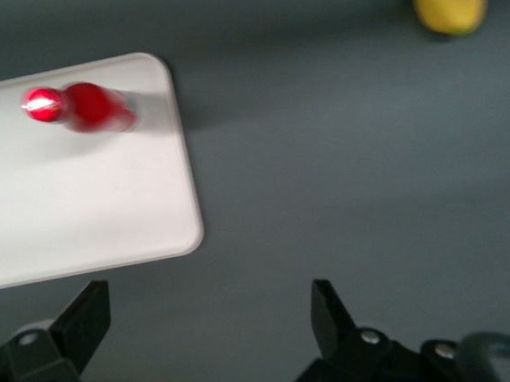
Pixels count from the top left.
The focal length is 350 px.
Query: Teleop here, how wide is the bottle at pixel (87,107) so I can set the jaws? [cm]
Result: ~4.3 cm.
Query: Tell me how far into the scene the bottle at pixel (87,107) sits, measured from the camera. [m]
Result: ~0.300 m.
